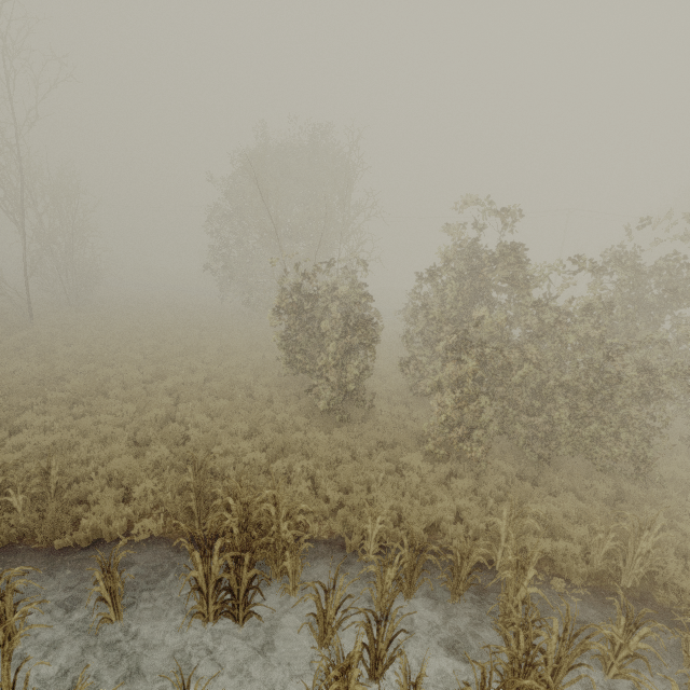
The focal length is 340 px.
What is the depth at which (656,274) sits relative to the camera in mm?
10453

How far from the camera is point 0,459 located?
7504 mm

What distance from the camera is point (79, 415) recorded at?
10.4m

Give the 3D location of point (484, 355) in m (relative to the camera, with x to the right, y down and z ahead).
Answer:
(3.44, 0.25, 8.51)

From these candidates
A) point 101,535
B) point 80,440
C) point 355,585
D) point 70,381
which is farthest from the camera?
point 70,381

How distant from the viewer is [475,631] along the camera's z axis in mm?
5414

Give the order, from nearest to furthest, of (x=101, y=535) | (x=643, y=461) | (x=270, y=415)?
(x=101, y=535) < (x=643, y=461) < (x=270, y=415)

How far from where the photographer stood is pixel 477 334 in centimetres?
1038

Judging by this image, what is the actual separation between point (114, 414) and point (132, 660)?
25.1 ft

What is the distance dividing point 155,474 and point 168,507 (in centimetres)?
151

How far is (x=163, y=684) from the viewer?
14.9 ft

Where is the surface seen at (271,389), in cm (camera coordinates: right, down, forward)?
(-276, 167, 1288)

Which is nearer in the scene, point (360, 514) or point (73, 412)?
point (360, 514)

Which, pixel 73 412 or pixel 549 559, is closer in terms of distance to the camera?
pixel 549 559

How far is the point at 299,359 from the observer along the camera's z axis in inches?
489

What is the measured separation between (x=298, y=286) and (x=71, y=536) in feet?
26.2

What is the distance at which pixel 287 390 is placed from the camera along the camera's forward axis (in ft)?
42.6

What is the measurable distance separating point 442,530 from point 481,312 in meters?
5.20

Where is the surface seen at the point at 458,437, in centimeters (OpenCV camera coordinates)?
(306, 248, 928)

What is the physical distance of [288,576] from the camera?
17.9 ft

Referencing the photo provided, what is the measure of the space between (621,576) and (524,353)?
4.75 metres

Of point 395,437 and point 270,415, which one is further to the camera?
point 270,415

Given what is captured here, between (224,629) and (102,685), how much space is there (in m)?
1.52
